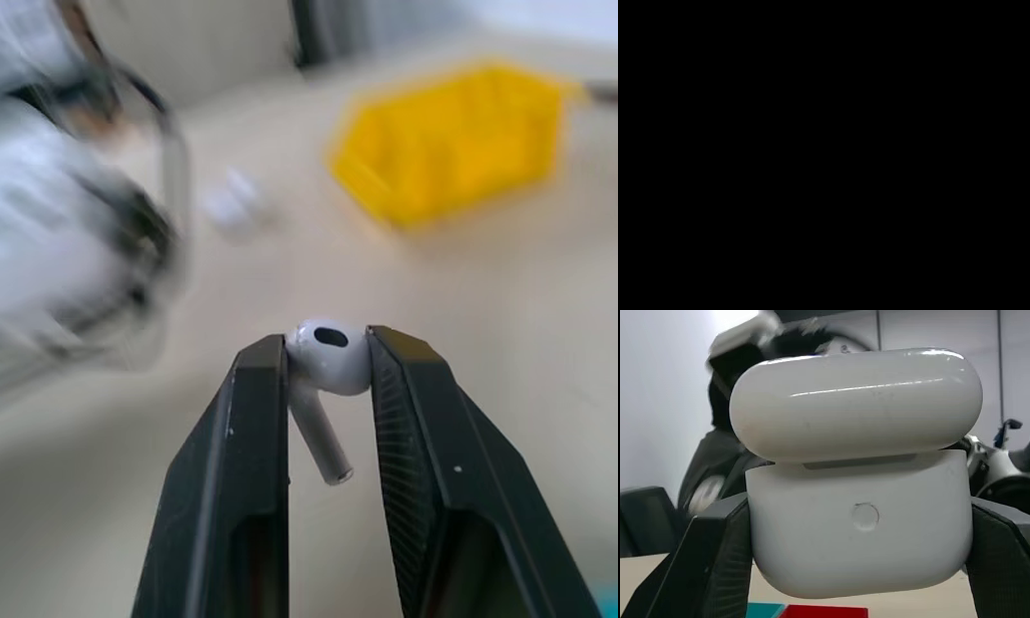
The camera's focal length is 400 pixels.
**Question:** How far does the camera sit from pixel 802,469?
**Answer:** 8.8cm

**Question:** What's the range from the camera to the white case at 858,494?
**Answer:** 8.6cm

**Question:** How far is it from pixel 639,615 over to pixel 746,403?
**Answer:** 4.3cm

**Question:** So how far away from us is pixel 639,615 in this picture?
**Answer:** 6.1cm

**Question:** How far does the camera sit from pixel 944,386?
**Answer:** 7.9cm

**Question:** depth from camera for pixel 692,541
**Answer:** 7.1cm

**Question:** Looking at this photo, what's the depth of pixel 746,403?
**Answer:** 8.0cm

